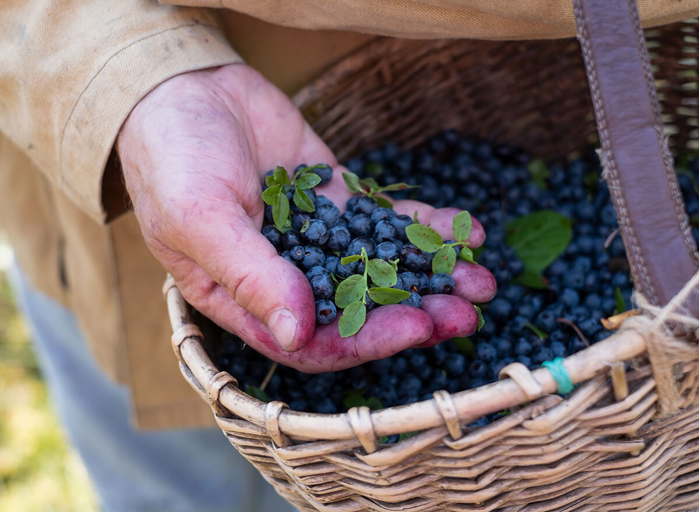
The direct distance between the green leaf @ (539, 239) and the leafy sprig @ (362, 290) works out to 5.9 inches.
The distance of the spot at pixel (257, 50) from the spot at pixel (339, 333) is about 7.5 inches.
For the green leaf @ (539, 239) versus the leafy sprig @ (362, 290), closer to the camera is the leafy sprig.
distance from the spot at pixel (505, 300) to the spot at pixel (339, 235) is roughly 4.0 inches
The depth at the spot at pixel (505, 300) is 17.7 inches.
